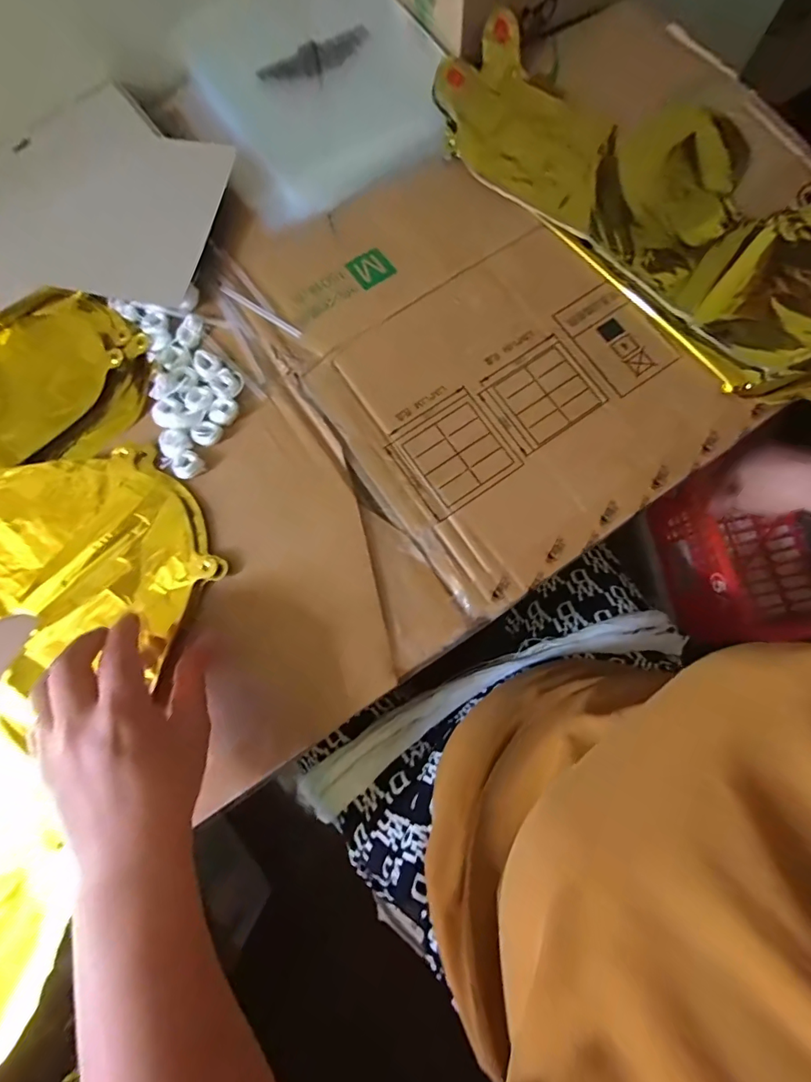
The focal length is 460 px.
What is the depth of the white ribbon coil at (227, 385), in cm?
36.6
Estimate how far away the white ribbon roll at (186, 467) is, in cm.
35.0
